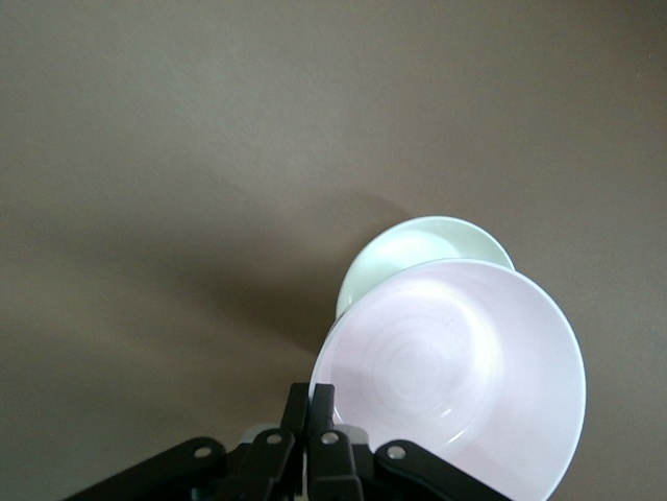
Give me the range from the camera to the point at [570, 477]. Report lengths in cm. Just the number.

34.4

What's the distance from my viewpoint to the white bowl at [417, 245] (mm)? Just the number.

278

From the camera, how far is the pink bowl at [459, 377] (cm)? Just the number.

20.9

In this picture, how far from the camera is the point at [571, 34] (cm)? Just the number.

27.8

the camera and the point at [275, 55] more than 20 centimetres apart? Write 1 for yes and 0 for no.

1

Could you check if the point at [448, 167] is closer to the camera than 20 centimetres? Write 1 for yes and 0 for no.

0

